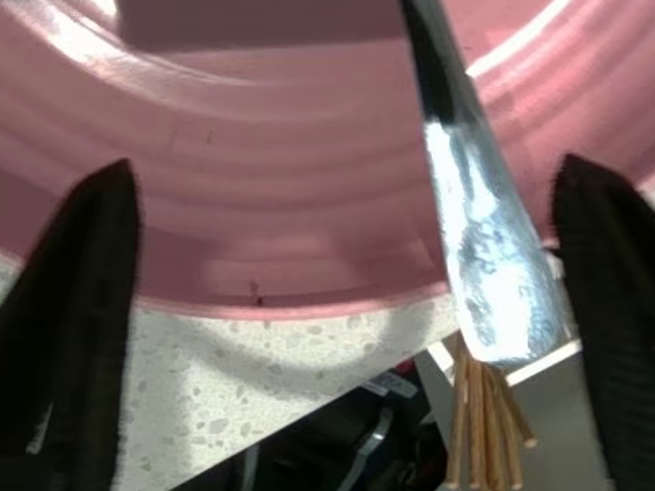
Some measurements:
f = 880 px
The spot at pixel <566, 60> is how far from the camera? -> About 0.176 metres.
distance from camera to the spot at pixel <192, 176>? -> About 0.177 metres.
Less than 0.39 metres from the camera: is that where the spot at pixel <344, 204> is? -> Yes.
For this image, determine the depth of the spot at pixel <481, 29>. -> About 0.174 metres.
